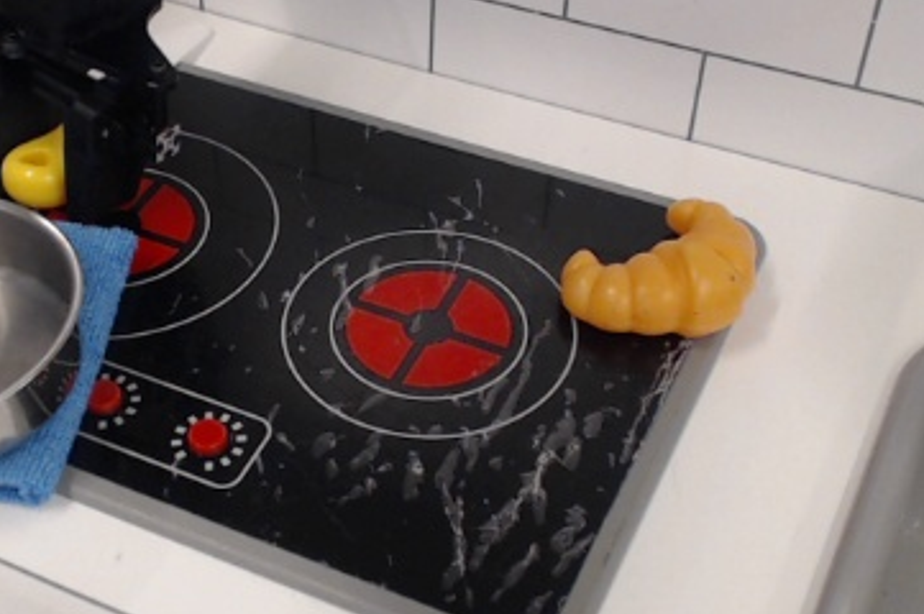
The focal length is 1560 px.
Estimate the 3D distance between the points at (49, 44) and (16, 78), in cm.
3.6
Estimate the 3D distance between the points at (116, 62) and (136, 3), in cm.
3.5
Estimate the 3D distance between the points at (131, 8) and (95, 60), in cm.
3.1
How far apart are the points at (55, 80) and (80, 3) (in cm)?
3.2
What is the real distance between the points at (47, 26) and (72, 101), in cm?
2.8
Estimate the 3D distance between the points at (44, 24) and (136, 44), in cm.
2.9
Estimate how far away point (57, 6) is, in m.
0.47
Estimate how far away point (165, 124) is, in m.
0.48
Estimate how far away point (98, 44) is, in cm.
47.8
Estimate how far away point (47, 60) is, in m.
0.51
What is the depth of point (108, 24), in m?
0.49
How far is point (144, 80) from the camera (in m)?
0.47
